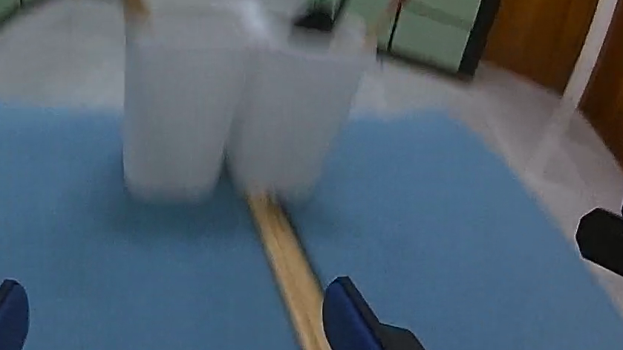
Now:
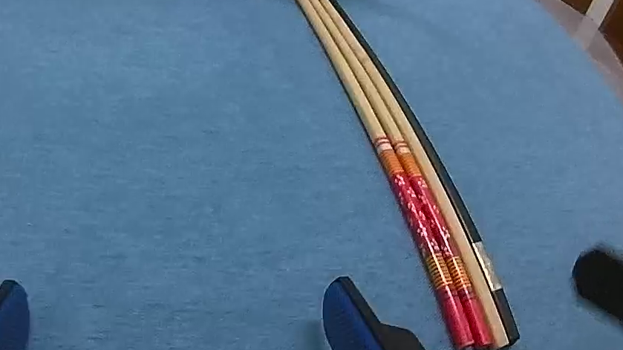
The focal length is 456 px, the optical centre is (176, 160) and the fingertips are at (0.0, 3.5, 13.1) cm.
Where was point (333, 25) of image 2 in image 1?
[295, 273]
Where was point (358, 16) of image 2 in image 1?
[320, 249]
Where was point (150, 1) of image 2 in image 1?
[129, 250]
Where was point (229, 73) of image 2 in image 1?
[200, 331]
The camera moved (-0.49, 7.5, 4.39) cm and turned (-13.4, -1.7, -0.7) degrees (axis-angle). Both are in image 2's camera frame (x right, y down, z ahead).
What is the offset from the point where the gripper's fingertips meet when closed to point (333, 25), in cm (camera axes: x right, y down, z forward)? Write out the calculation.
In image 1: (295, 273)
Lens distortion: too large to triangulate
Depth ≈ 21.9 cm
Right of the camera ≈ 8.2 cm
Down from the camera ≈ -7.0 cm
From the fingertips = (right, down, depth) - fingertips = (8.2, -7.0, 21.9) - (0.0, 3.5, 13.1) = (8.2, -10.5, 8.8) cm
Would closing now pinch that exact spot? no
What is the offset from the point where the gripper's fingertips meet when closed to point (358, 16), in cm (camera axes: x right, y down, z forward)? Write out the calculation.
In image 1: (320, 249)
Lens distortion: too large to triangulate
Depth ≈ 23.9 cm
Right of the camera ≈ 10.5 cm
Down from the camera ≈ -8.3 cm
From the fingertips = (right, down, depth) - fingertips = (10.5, -8.3, 23.9) - (0.0, 3.5, 13.1) = (10.5, -11.8, 10.8) cm
Would closing now pinch that exact spot? no
